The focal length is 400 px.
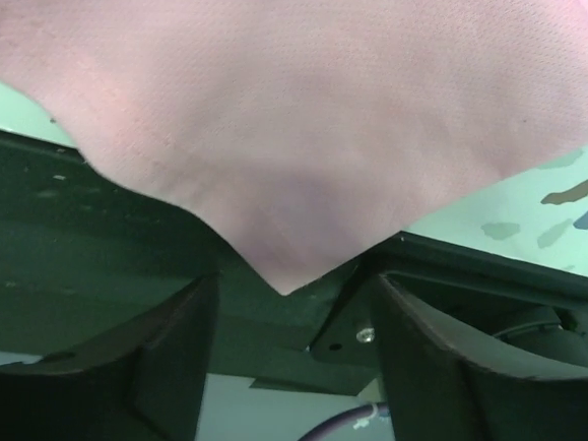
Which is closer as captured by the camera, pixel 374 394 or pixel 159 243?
pixel 159 243

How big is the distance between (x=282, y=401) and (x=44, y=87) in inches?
8.11

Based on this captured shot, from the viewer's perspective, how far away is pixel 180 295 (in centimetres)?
11.8

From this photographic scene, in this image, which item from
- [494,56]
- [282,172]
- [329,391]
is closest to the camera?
[494,56]

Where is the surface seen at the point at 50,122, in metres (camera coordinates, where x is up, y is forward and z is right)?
(0.027, 0.112, -0.068)

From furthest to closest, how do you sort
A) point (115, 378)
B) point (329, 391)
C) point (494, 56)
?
point (329, 391), point (494, 56), point (115, 378)

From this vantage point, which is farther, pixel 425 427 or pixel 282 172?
pixel 282 172

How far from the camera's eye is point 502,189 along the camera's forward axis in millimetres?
143

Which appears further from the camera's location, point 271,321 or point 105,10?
point 271,321

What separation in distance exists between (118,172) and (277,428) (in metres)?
0.222

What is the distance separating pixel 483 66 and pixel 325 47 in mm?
45

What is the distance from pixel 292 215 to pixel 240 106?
0.041 m

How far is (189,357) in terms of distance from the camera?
11.0cm

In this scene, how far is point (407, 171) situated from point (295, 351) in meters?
0.110

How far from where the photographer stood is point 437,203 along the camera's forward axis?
140 mm

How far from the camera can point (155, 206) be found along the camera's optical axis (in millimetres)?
132

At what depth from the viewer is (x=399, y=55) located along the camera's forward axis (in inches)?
4.24

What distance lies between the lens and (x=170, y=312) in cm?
10.3

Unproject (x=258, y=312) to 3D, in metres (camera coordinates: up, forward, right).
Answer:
(-0.040, 0.173, -0.016)

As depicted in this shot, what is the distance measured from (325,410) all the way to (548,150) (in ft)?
0.662

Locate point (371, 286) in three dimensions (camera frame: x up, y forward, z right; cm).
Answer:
(-2.7, 16.0, 3.1)

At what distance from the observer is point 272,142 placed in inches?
4.82

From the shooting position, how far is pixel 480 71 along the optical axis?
11.2cm
